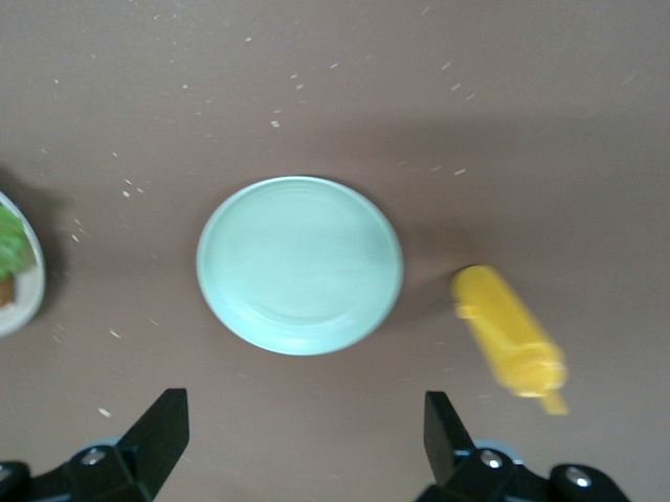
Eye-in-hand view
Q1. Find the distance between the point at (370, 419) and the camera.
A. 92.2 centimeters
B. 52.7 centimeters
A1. B

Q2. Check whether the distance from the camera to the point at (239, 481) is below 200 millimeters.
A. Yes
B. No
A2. B

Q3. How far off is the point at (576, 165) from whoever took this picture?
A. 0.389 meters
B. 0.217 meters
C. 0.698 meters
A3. A

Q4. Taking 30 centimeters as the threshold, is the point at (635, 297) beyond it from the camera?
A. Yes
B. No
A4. A

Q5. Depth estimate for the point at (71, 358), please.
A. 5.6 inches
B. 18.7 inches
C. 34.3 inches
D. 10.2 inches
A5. B

